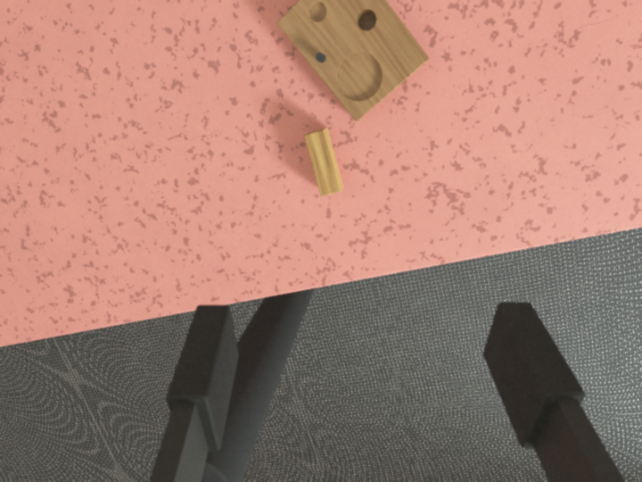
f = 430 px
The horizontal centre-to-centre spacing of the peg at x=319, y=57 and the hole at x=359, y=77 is 3.1 cm.
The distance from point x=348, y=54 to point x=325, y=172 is 8.8 cm.
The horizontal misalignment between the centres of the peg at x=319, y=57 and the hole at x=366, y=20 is 4.0 cm.
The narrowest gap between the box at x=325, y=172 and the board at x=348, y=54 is 2.2 cm.
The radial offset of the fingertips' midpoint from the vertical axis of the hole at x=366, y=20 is 10.5 cm.
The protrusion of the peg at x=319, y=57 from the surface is 1.0 cm.
